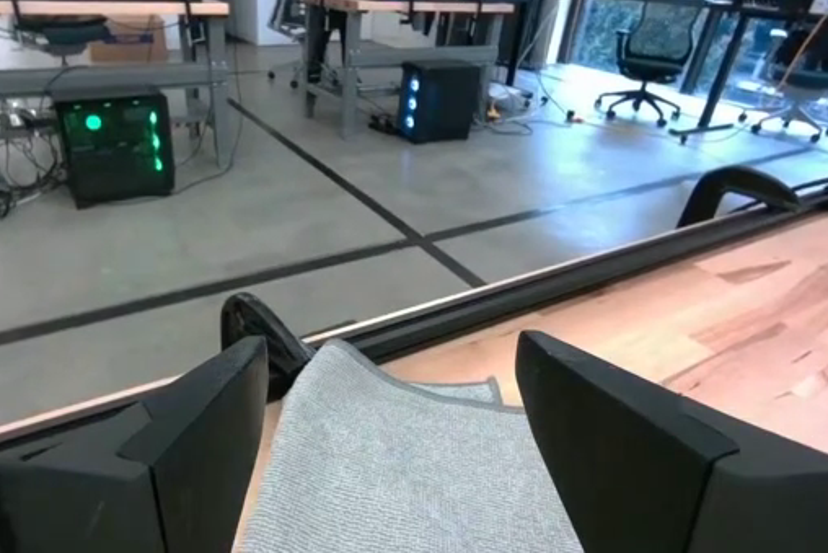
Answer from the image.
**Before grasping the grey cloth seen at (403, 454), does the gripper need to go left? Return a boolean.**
false

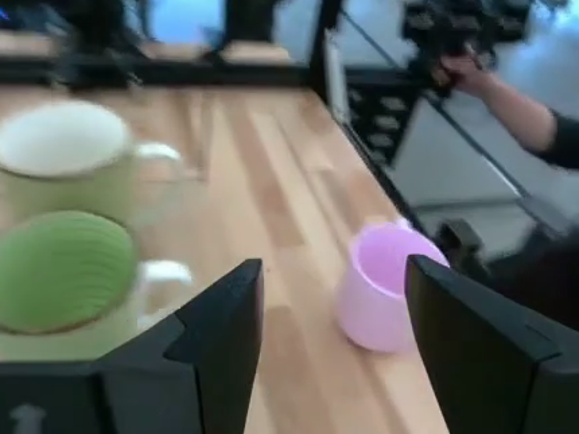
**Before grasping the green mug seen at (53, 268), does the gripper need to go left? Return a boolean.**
true

